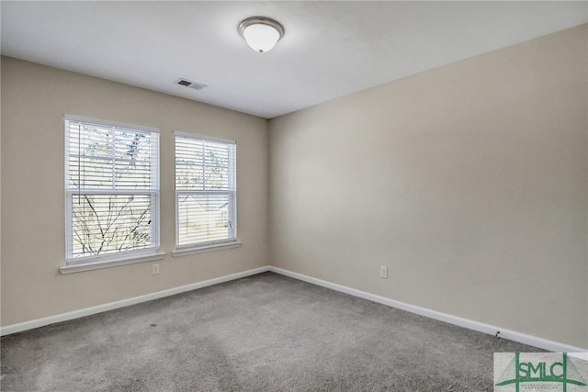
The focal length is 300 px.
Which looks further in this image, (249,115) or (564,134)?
(249,115)

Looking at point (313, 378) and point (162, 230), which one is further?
point (162, 230)

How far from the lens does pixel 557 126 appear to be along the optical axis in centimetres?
228

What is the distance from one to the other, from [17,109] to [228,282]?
2.94 m

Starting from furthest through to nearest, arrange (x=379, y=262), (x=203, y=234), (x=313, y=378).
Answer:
(x=203, y=234) > (x=379, y=262) > (x=313, y=378)

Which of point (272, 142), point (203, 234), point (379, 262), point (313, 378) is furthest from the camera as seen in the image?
point (272, 142)

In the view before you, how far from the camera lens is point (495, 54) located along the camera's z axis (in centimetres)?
255

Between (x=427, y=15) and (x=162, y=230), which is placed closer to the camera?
(x=427, y=15)

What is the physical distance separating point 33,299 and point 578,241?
4.59 meters

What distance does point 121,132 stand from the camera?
329 cm

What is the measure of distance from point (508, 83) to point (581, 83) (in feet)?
1.50

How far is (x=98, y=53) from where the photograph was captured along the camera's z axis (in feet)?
8.50

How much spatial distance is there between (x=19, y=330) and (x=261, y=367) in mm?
2263

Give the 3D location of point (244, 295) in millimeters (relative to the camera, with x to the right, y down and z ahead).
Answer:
(-602, 1215, 3633)

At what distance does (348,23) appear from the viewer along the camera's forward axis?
85.0 inches

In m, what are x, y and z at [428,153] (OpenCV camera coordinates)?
(1.35, -0.42, 2.98)

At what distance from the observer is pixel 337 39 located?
2383 millimetres

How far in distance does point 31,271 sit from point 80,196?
2.56ft

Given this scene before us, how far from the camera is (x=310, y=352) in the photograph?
7.61 feet

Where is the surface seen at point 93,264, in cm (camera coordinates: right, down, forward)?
(-207, 71, 306)

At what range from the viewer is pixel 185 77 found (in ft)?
10.3

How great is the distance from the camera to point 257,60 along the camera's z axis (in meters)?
2.75

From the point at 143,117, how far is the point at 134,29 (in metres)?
1.35
